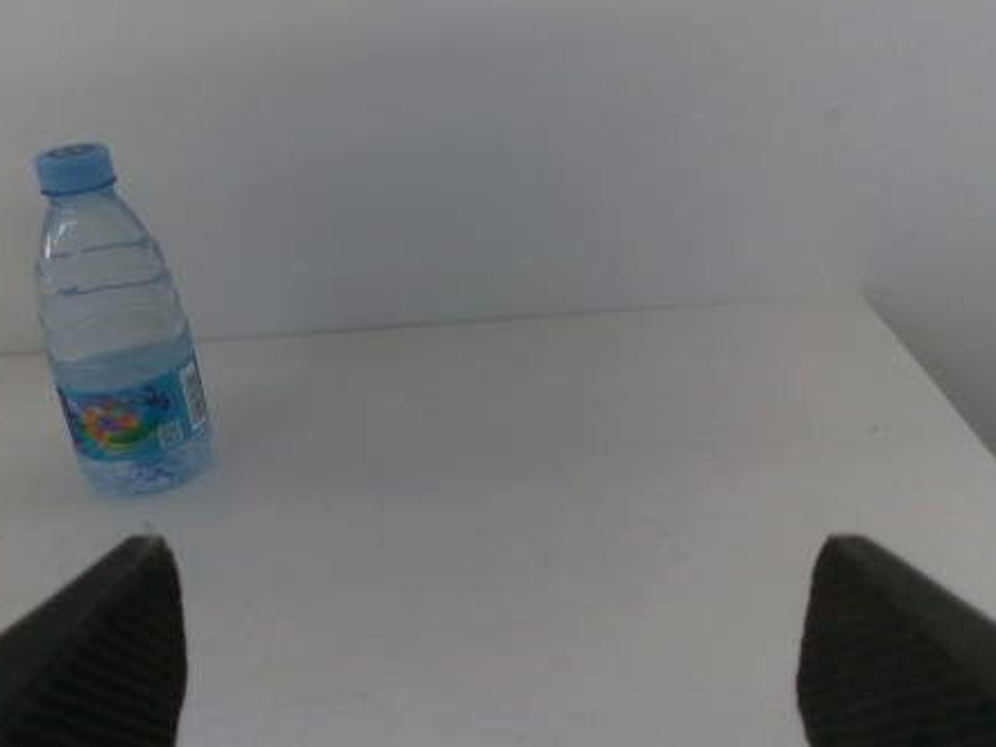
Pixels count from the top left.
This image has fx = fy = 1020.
need to line the fingers up with the bottle located at x=114, y=320, which way, left or right?
1. left
2. right
1
Ignoring left-right and up-down, how far ahead of the fingers along the approach axis is the bottle located at x=114, y=320?
1. 35 centimeters
2. 305 centimeters
3. 148 centimeters
4. 72 centimeters
1
